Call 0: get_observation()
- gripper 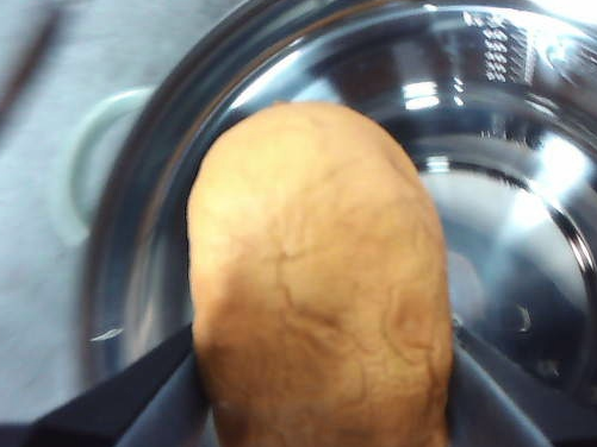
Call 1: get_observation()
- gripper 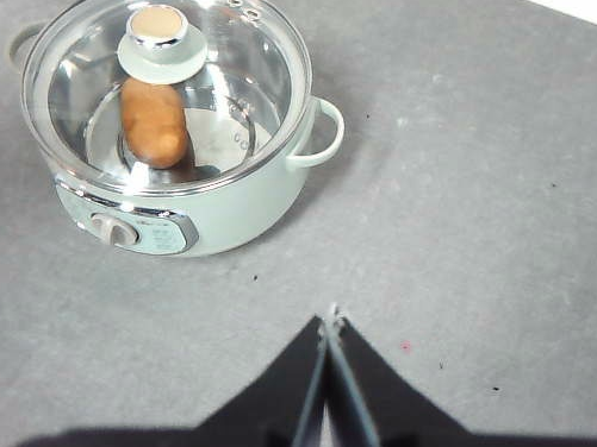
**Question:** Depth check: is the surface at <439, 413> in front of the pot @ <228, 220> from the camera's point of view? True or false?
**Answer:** true

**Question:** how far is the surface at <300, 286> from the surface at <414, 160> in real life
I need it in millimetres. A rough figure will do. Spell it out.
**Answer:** two hundred millimetres

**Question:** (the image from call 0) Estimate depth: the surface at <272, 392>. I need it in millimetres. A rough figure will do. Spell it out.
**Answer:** ninety-seven millimetres

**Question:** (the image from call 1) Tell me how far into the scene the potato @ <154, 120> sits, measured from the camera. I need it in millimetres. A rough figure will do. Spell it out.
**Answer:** four hundred seventy-one millimetres

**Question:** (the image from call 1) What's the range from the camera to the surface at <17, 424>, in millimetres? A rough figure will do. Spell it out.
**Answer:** four hundred sixty-nine millimetres

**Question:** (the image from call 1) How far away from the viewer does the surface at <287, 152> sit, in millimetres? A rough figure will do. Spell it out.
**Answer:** four hundred forty-nine millimetres

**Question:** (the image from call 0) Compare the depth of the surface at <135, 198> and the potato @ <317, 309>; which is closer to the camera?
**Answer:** the potato @ <317, 309>

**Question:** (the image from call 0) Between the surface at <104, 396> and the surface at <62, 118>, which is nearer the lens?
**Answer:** the surface at <104, 396>

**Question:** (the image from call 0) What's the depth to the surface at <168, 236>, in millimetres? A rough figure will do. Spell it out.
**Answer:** one hundred ninety-four millimetres

